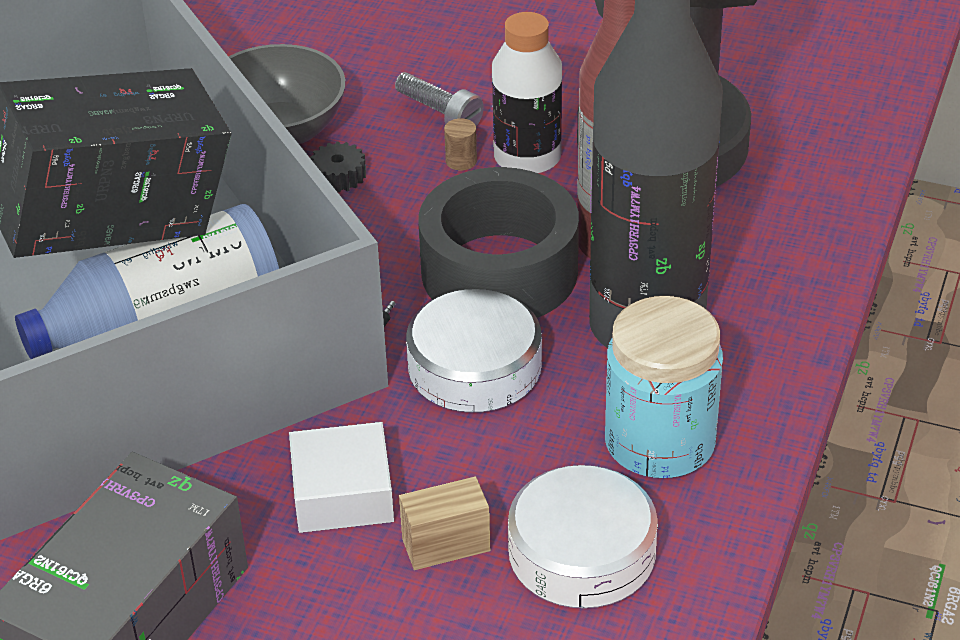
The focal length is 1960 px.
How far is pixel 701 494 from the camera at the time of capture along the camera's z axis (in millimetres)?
1174

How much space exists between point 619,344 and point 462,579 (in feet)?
0.533

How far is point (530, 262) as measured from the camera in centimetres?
125.9

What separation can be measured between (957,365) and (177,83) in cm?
149.3

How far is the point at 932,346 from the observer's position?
249.5 centimetres

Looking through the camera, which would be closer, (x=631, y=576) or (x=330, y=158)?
(x=631, y=576)

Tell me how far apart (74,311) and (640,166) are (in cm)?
36.4

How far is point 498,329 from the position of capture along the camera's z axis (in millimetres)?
1233

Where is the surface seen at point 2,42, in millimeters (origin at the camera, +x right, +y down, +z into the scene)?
(-339, -197, 1395)

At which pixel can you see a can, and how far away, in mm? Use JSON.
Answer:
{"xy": [474, 350], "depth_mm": 1219}

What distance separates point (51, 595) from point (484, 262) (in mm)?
364

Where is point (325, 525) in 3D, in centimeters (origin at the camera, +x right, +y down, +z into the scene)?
(-9.1, 12.1, 115.6)

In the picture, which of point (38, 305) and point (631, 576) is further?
point (38, 305)

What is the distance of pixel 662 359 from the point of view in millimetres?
1122

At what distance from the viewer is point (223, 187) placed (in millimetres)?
1395

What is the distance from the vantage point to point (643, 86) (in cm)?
112.8

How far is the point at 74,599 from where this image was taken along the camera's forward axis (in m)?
1.044

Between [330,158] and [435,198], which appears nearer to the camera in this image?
[435,198]
